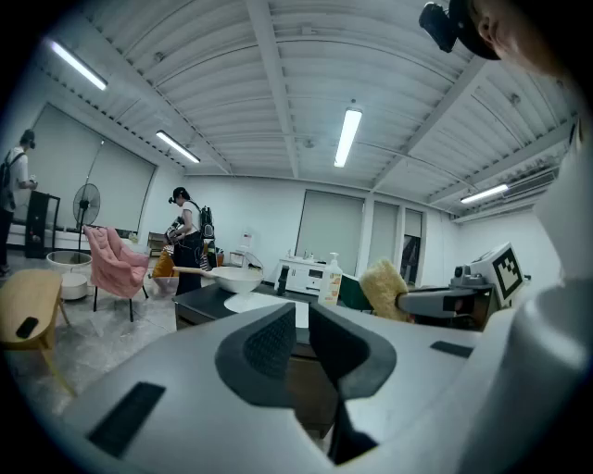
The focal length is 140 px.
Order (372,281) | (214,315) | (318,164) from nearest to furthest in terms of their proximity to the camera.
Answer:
(372,281)
(214,315)
(318,164)

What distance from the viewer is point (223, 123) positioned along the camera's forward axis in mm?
1891

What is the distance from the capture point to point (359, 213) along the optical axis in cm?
349.4

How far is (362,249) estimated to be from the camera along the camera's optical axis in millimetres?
3233

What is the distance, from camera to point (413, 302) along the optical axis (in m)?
0.14

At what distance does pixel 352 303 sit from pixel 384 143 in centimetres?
304.7

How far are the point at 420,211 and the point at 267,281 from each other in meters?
4.70

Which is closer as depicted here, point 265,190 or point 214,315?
point 214,315

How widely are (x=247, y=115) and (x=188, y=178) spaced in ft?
11.94

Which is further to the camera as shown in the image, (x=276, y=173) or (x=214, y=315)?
(x=276, y=173)

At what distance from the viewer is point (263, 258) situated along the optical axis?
3.40 meters

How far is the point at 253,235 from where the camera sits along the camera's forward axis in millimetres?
3480

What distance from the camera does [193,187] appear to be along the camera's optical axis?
3779 mm

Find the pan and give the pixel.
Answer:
(232, 276)

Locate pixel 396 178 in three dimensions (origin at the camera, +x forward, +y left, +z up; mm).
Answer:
(2710, -2203, 1311)

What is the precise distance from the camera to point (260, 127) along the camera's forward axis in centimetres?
200.1

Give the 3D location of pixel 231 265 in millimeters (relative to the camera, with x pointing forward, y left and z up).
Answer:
(2899, 1533, -672)

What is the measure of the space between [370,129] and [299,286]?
10.072ft
